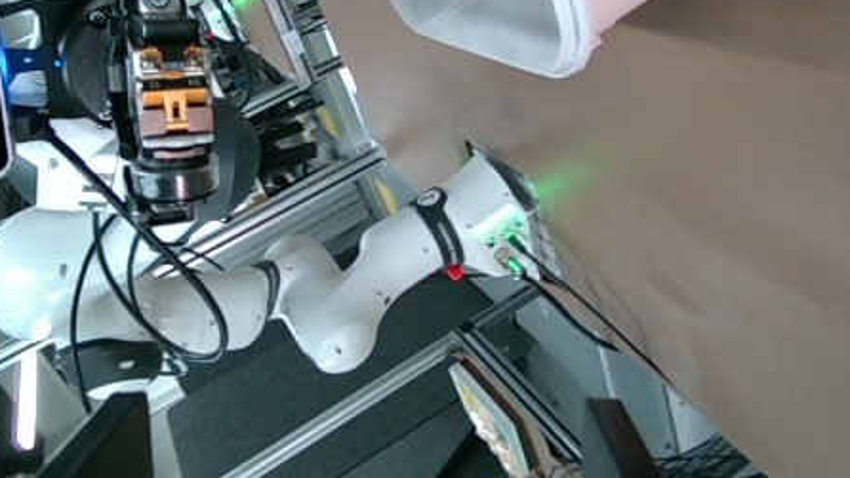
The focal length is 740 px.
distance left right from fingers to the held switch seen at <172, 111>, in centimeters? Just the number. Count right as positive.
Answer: -8.8
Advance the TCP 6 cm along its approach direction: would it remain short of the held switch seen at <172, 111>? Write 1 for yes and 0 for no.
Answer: 1
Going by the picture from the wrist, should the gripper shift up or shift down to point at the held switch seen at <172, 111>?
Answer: up
